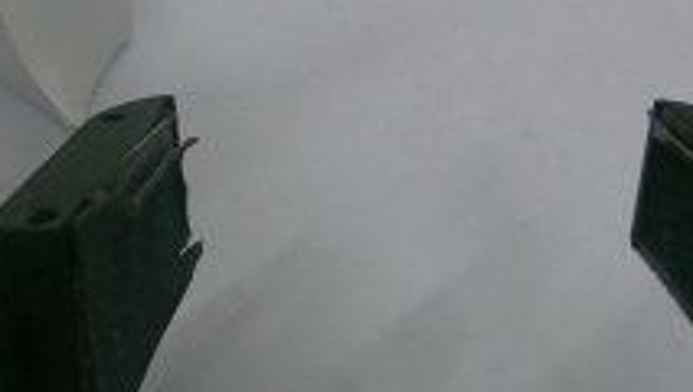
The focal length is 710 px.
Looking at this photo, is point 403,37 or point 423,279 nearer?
point 423,279

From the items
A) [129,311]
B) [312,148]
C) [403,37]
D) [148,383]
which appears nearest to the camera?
[129,311]

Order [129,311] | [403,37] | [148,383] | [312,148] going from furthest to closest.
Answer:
1. [403,37]
2. [312,148]
3. [148,383]
4. [129,311]

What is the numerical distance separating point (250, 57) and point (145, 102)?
0.065m

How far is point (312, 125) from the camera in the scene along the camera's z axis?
15.1 centimetres

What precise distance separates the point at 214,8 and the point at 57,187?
10.1cm

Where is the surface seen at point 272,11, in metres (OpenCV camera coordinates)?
(-0.018, -0.045, 0.170)

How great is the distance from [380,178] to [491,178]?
23 millimetres

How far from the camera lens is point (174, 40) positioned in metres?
0.161

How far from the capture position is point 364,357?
0.401ft

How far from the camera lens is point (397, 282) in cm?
13.1

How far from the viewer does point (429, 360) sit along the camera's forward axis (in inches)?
4.84

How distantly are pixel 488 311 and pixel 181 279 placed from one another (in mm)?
56

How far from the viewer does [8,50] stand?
12.9 cm

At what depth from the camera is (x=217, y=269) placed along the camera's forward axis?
0.129m

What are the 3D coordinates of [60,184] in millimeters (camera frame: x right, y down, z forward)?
(-31, -1, 79)

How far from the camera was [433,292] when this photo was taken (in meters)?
0.130

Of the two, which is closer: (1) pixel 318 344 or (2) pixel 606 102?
(1) pixel 318 344

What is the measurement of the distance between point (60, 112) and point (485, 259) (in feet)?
0.290

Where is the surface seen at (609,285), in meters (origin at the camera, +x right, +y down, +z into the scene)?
(0.050, 0.017, 0.135)

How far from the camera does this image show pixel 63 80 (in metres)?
0.140

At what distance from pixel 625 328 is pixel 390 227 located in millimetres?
47

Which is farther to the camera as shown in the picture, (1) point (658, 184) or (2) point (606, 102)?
(2) point (606, 102)
